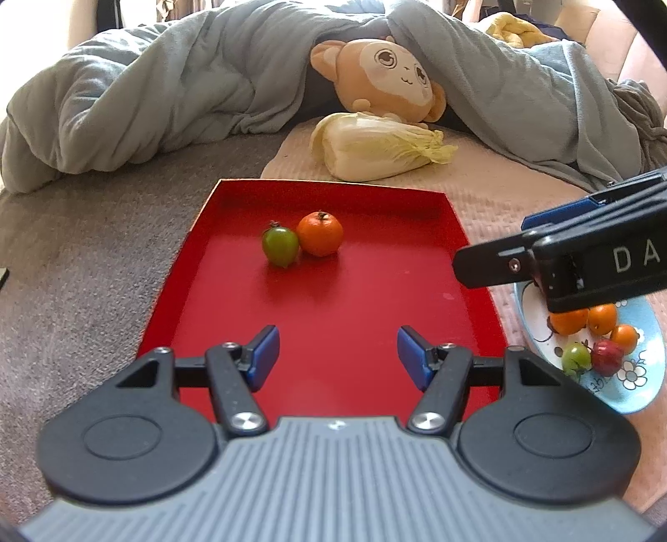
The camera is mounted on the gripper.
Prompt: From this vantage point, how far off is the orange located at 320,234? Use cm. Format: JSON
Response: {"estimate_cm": 25.8}

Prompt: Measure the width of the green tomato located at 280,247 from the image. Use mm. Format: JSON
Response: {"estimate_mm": 34}

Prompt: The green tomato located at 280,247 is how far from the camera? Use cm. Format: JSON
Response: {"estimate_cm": 24.9}

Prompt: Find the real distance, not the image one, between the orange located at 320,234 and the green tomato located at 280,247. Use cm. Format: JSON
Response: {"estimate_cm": 3.5}

